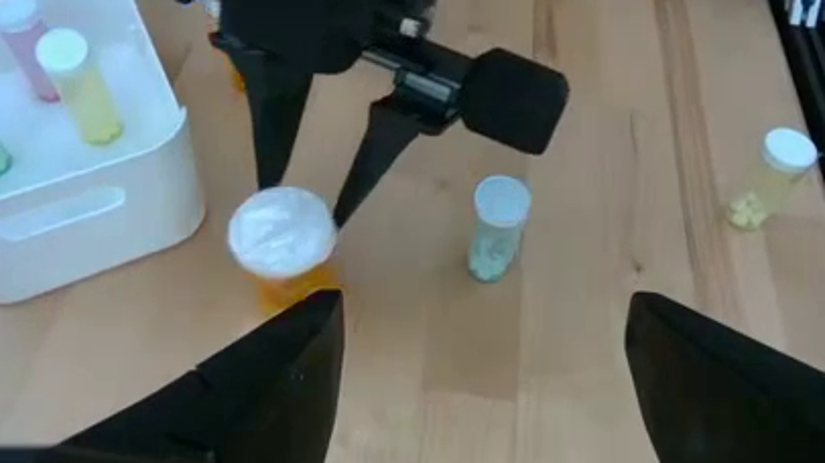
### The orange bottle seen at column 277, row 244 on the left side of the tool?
yep

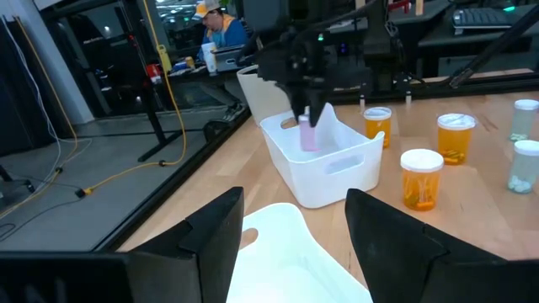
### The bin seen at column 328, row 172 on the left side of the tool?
nope

